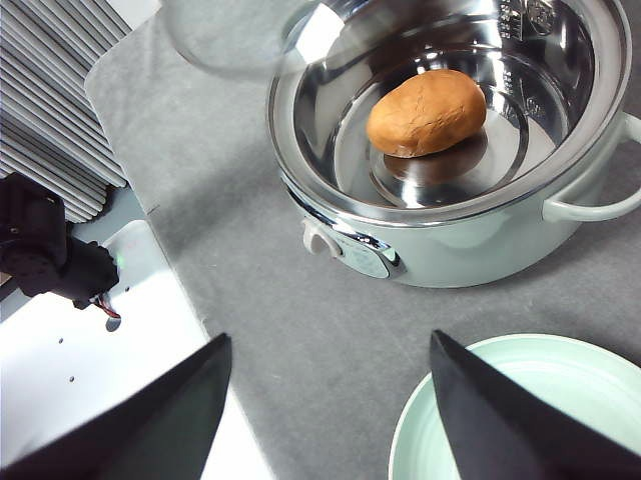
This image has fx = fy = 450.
The point at (269,222) is at a depth of 470mm.
The depth gap between the point at (356,257) and the farther point at (111,238) is 208mm.
From the lens, the point at (143,291) is about 490mm away.
Of the point at (150,50) and the point at (538,307), the shallower in depth is the point at (538,307).
From where the picture was taken, the point at (444,199) is about 378mm away.
